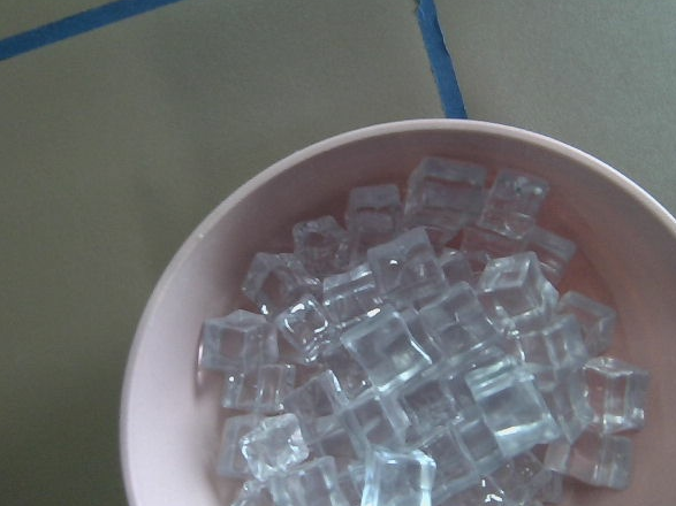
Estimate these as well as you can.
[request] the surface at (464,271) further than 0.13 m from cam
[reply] Yes
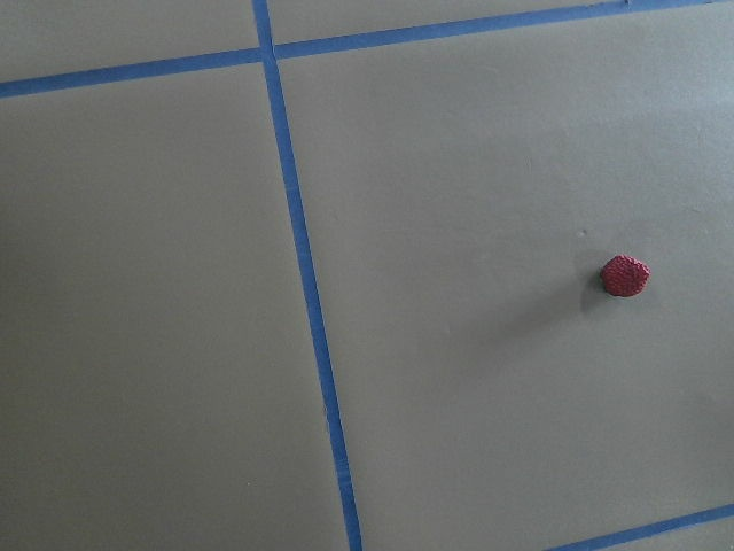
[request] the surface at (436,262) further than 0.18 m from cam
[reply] Yes
